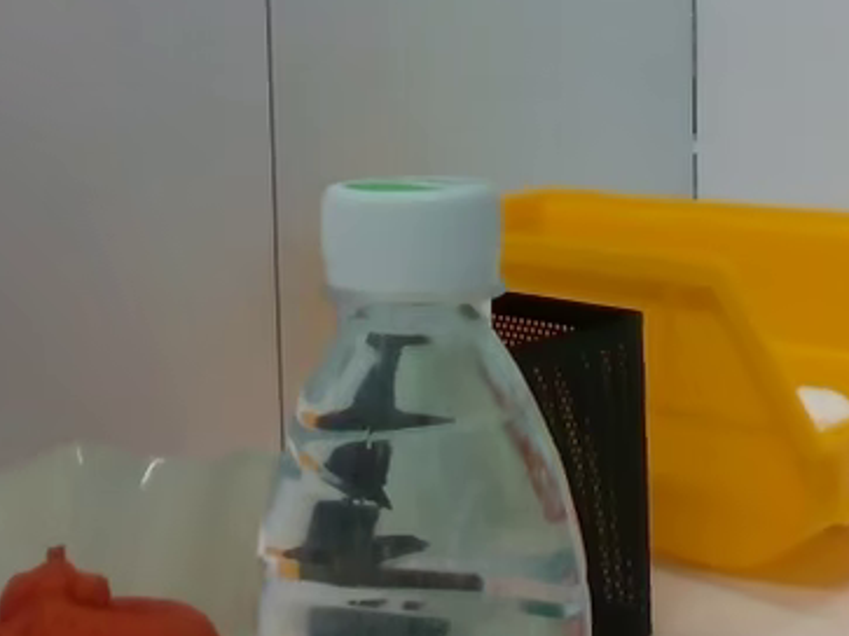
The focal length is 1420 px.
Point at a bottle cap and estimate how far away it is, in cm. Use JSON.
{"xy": [403, 237], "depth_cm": 23.6}
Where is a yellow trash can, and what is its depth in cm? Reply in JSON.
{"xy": [782, 312], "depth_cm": 63.4}
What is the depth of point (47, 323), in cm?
57.6
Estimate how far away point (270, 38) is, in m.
0.662
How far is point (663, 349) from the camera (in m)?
0.532
